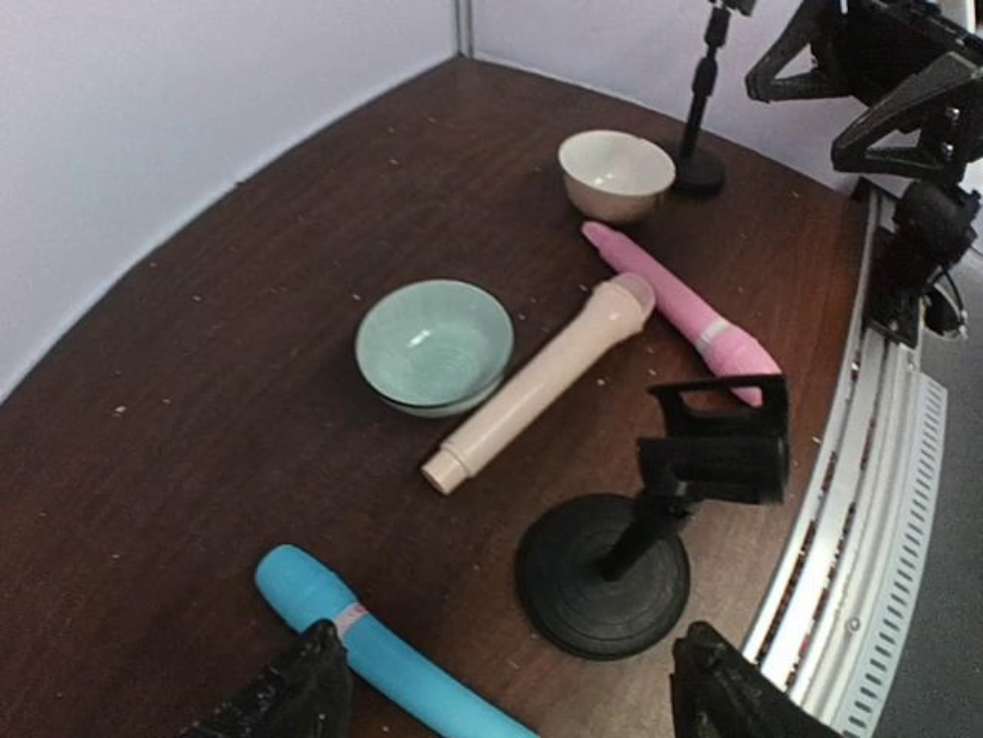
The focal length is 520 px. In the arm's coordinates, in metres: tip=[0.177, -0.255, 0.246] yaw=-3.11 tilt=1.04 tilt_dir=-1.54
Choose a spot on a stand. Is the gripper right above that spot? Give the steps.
Stand: pixel (714, 457)
Going straight down, the gripper lands at: (508, 689)
Error right in the image ≈ 0.060 m
Error up in the image ≈ 0.053 m
Image right, in the arm's axes = (cos(yaw), sin(yaw)) = (cos(-3.11), sin(-3.11)) = (-1.000, -0.032)
Image up, in the arm's axes = (-sin(yaw), cos(yaw)) = (0.032, -1.000)
Move = error right * image right + error up * image up = 0.060 * (-1.000, -0.032) + 0.053 * (0.032, -1.000) = (-0.058, -0.055) m
Goal = tip + move = (0.177, -0.255) + (-0.058, -0.055) = (0.119, -0.310) m
Length of the move = sqrt((-0.058)^2 + (-0.055)^2) = 0.080 m
Lined up (within 0.02 m)? 0.080 >= 0.02, so no
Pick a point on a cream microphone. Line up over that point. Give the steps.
Cream microphone: pixel (619, 306)
Going straight down, the gripper lands at: (508, 689)
Error right in the image ≈ 0.086 m
Error up in the image ≈ 0.266 m
Image right, in the arm's axes = (cos(yaw), sin(yaw)) = (cos(-3.11), sin(-3.11)) = (-1.000, -0.032)
Image up, in the arm's axes = (-sin(yaw), cos(yaw)) = (0.032, -1.000)
Move = error right * image right + error up * image up = 0.086 * (-1.000, -0.032) + 0.266 * (0.032, -1.000) = (-0.077, -0.269) m
Goal = tip + move = (0.177, -0.255) + (-0.077, -0.269) = (0.100, -0.524) m
Length of the move = sqrt((-0.077)^2 + (-0.269)^2) = 0.280 m
Lined up already (within 0.02 m)? 0.280 >= 0.02, so no
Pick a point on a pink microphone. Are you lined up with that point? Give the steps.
Pink microphone: pixel (731, 352)
Going straight down, the gripper lands at: (508, 689)
Error right in the image ≈ 0.173 m
Error up in the image ≈ 0.227 m
Image right, in the arm's axes = (cos(yaw), sin(yaw)) = (cos(-3.11), sin(-3.11)) = (-1.000, -0.032)
Image up, in the arm's axes = (-sin(yaw), cos(yaw)) = (0.032, -1.000)
Move = error right * image right + error up * image up = 0.173 * (-1.000, -0.032) + 0.227 * (0.032, -1.000) = (-0.166, -0.233) m
Goal = tip + move = (0.177, -0.255) + (-0.166, -0.233) = (0.011, -0.488) m
Length of the move = sqrt((-0.166)^2 + (-0.233)^2) = 0.286 m
Lined up (within 0.02 m)? 0.286 >= 0.02, so no
